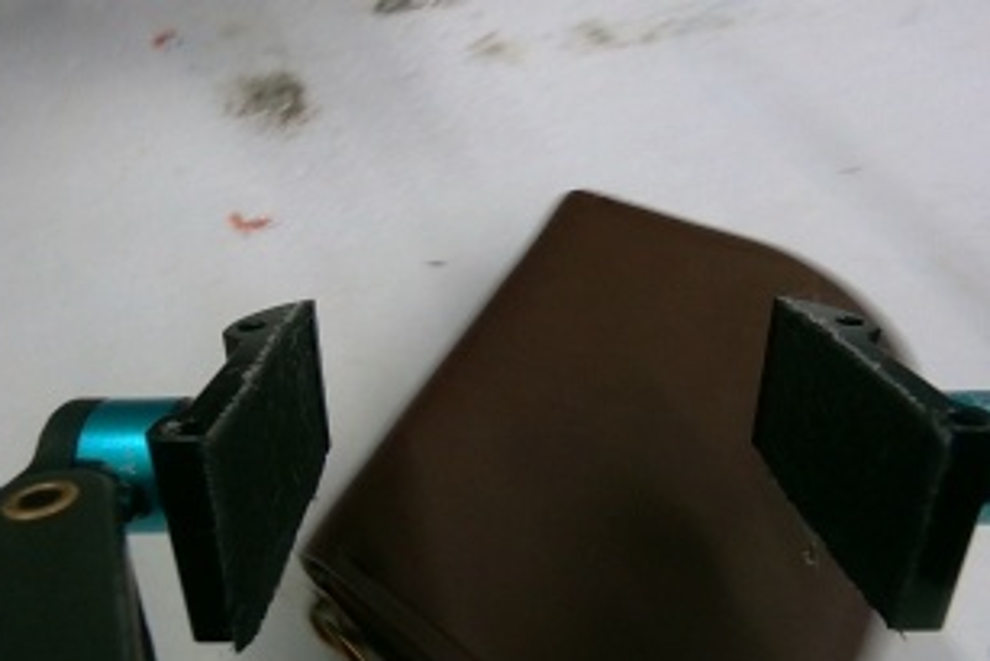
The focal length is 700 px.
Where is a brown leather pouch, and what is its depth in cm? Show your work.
Position in the image: (565, 556)
Opposite edges: (448, 355), (852, 660)
Size in pixels = √((852 − 448)² + (660 − 355)²) = 506 px
Physical size ≈ 8.1 cm
Distance from the camera = focal length × physical size / size in pixels = 700 × 8.1 / 506 = 11.2 cm
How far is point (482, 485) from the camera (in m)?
0.115
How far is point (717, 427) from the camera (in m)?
0.122
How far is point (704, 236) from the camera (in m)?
0.147
